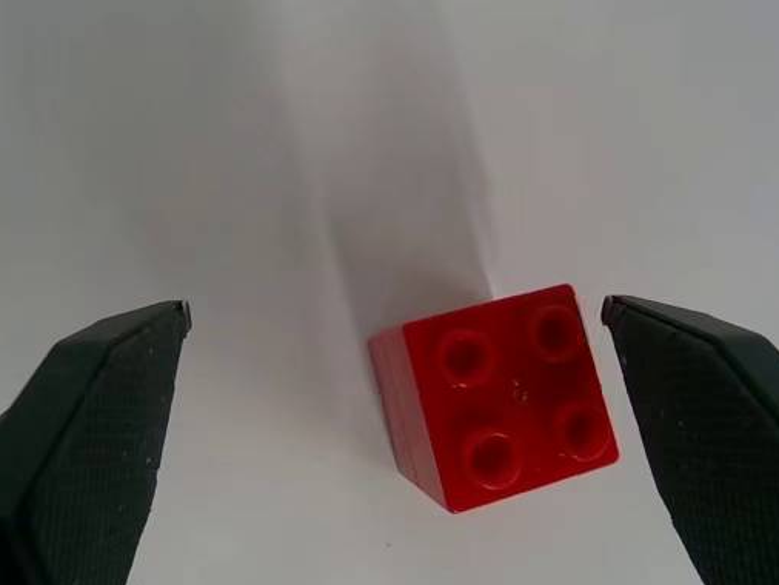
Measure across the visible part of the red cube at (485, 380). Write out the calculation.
Real size: about 3.1 cm
Edge pixels: (466, 309), (518, 494)
Size in the image = sqrt((518 - 466)^2 + (494 - 309)^2) = 192 px
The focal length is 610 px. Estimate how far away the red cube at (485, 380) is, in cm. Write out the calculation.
Distance from the camera = focal length * real size / size in the image = 610 * 3.1 / 192 = 9.8 cm
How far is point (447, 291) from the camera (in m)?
0.135
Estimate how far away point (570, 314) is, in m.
0.104
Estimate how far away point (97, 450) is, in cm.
6.8
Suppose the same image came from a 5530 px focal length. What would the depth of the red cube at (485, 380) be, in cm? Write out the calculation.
Distance from the camera = focal length * real size / size in the image = 5530 * 3.1 / 192 = 89.3 cm
